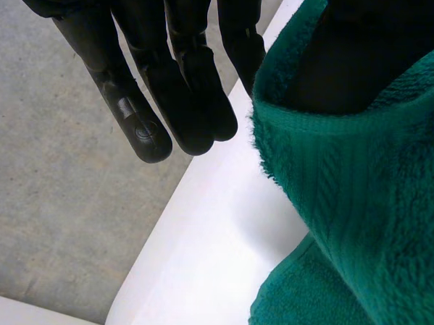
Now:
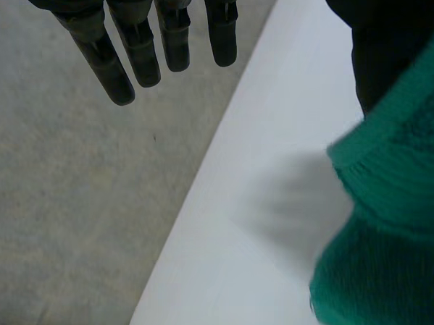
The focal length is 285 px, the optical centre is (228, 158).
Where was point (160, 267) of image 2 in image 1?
[145, 252]
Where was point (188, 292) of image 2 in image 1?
[161, 283]
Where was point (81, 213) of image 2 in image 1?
[72, 193]
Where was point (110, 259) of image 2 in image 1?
[98, 240]
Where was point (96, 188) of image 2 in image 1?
[87, 170]
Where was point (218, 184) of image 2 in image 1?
[205, 178]
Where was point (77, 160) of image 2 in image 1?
[70, 141]
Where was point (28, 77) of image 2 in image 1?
[26, 55]
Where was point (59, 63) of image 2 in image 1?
[57, 42]
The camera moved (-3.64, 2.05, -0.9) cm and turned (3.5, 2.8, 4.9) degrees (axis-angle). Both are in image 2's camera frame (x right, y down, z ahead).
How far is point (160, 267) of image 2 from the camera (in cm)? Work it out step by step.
Same point in image 1: (145, 252)
Lens distortion: small
Corrected for the turn = (145, 252) rotated by (-3.5, -2.8, -4.9) degrees = (137, 281)
Parallax in x = 137 − 160 = -23 px
Pixels from centre = 137 − 228 = -91 px
Depth = (focal length × move right − pixels from centre × move ahead) ÷ parallax = (285 × (-3.64) − (-91) × (-0.9)) ÷ (-23) = (-1037.4 − 81.9) ÷ (-23) = -1119.3 ÷ (-23) = 48.7 cm
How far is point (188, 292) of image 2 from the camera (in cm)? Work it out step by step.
Same point in image 1: (161, 283)
Lens distortion: small
Corrected for the turn = (161, 283) rotated by (-3.5, -2.8, -4.9) degrees = (156, 312)
Parallax in x = 156 − 188 = -32 px
Pixels from centre = 156 − 228 = -72 px
Depth = (focal length × move right − pixels from centre × move ahead) ÷ parallax = (285 × (-3.64) − (-72) × (-0.9)) ÷ (-32) = (-1037.4 − 64.8) ÷ (-32) = -1102.2 ÷ (-32) = 34.4 cm
